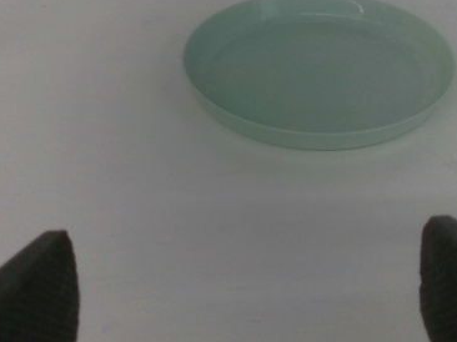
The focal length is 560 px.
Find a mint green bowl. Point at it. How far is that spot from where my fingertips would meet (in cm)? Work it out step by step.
Where the fingertips would meet: at (254, 266), depth ~ 11.9 cm
Mint green bowl: at (320, 69), depth ~ 41.2 cm
Forward = object depth - fingertip depth = 41.2 - 11.9 = 29.3 cm
Right of the fingertips ~ 5.8 cm
Down from the fingertips ~ -6.7 cm
Distance = sqrt(forward**2 + right**2 + down**2) = sqrt(29.3**2 + 5.8**2 + (-6.7)**2) = 30.6 cm
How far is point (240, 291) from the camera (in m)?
0.265
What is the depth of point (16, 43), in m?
0.459
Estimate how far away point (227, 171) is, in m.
0.332
